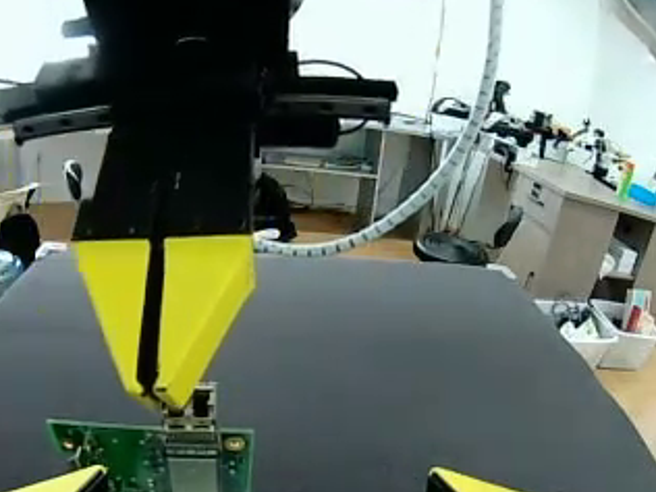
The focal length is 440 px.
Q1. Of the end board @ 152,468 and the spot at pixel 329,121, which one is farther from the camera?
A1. the spot at pixel 329,121

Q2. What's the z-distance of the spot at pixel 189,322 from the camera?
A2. 9.2 cm

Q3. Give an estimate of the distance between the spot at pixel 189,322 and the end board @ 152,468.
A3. 6.4 cm

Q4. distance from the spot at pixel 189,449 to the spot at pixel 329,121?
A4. 12.1 cm

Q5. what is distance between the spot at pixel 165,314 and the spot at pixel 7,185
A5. 333.1 cm

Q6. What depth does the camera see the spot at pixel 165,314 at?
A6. 9.1 cm

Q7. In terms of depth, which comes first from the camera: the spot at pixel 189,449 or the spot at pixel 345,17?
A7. the spot at pixel 189,449

